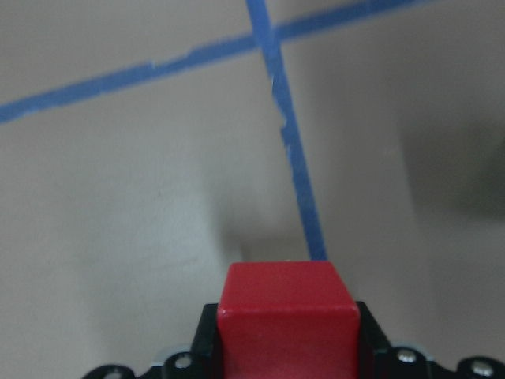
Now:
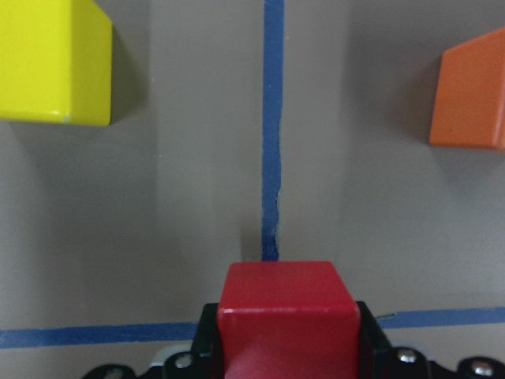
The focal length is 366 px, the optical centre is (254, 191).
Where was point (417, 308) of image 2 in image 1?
out of view
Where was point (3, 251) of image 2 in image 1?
out of view
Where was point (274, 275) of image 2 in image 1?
moved
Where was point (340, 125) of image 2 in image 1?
out of view
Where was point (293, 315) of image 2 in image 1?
moved
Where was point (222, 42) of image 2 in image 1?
out of view
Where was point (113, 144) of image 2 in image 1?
out of view
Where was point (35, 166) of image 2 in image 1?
out of view
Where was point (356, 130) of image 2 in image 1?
out of view
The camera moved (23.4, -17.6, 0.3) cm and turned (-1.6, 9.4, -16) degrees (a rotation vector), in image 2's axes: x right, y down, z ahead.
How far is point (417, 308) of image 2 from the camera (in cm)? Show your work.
Same point in image 1: out of view, so can't triangulate
Depth by eye ≈ 20.5 cm
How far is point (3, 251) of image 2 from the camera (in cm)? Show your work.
Same point in image 1: out of view, so can't triangulate
Depth by eye ≈ 18.1 cm
